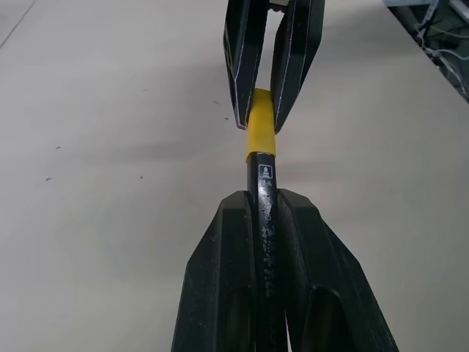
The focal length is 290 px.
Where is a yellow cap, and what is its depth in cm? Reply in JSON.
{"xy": [261, 128], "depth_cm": 11.2}
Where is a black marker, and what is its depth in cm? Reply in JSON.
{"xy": [265, 220], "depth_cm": 8.6}
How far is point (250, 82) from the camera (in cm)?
11.4
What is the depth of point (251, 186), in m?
0.097
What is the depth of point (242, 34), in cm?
10.9
